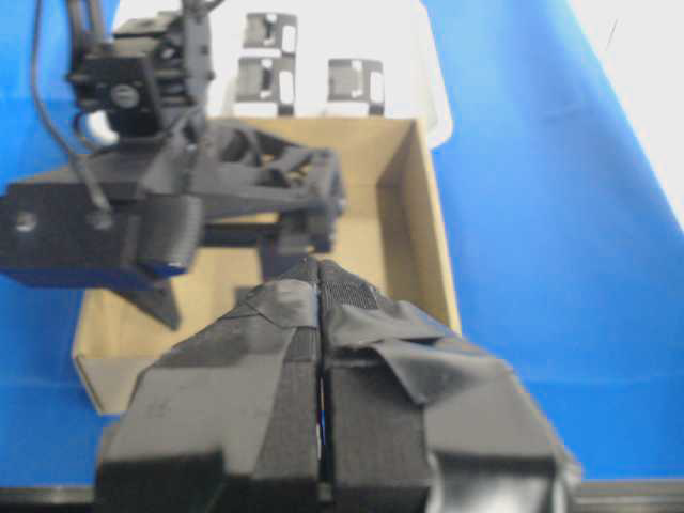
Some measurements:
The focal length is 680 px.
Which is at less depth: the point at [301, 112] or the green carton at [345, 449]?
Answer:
Green carton not found.
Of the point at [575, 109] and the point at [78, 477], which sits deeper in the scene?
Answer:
The point at [575, 109].
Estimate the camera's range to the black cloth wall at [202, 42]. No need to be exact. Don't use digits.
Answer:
No black cloth wall in view.
